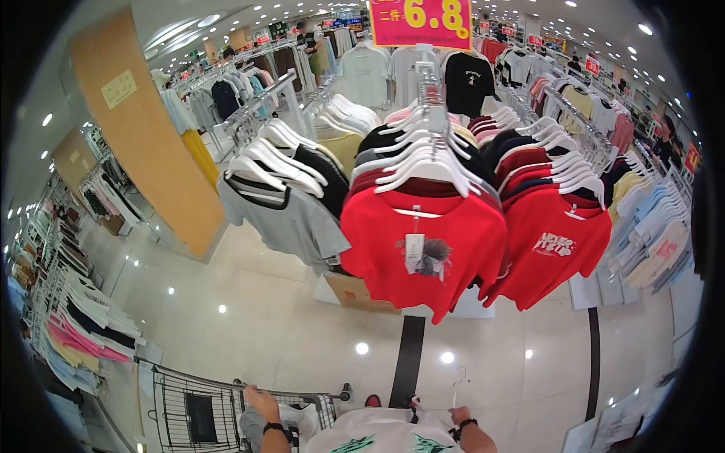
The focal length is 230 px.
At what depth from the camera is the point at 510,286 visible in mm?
678

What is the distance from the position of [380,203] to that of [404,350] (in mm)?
1147

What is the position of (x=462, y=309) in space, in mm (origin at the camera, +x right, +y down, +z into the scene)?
(664, 545, 1271)

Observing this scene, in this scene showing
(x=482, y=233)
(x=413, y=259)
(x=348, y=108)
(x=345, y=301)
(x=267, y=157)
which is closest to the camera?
(x=482, y=233)

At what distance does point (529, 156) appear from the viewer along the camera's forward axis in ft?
1.668

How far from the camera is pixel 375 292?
2.707 ft

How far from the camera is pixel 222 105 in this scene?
6.597ft

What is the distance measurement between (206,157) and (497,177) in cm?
216.8

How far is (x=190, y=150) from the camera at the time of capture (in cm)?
159.4

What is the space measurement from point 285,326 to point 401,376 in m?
0.818

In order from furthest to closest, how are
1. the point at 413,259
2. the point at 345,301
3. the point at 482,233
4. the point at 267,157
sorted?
the point at 345,301 > the point at 413,259 > the point at 267,157 > the point at 482,233

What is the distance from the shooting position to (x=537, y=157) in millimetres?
491

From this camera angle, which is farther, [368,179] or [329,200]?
[329,200]

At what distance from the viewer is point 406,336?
51.59 inches

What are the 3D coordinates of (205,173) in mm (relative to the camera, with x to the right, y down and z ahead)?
(-1451, -479, 1853)

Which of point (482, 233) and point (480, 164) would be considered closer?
point (482, 233)

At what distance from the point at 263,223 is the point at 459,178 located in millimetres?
602

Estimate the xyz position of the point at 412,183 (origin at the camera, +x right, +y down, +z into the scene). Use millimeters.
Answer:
(126, -88, 505)

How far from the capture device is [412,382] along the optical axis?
1138mm

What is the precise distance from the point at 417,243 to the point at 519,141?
48.6 cm

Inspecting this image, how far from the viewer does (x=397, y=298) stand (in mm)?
830

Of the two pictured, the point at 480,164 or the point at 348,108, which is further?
the point at 348,108

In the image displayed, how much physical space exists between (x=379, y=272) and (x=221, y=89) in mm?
2381
